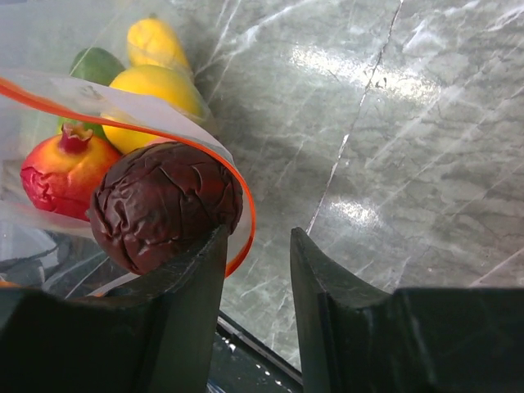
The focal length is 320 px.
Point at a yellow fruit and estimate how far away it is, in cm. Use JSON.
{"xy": [153, 42], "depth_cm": 24.7}
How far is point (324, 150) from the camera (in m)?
0.254
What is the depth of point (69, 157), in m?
0.200
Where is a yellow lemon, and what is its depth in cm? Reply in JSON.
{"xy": [148, 79], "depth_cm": 22.1}
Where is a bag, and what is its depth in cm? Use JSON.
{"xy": [46, 38], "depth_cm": 43.6}
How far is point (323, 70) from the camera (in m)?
0.246
